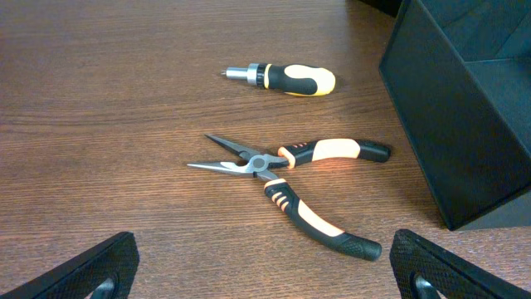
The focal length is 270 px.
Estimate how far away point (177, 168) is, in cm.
23.4
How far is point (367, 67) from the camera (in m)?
0.30
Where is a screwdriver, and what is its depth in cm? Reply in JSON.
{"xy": [303, 80], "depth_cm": 25.1}
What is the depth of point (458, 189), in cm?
18.7
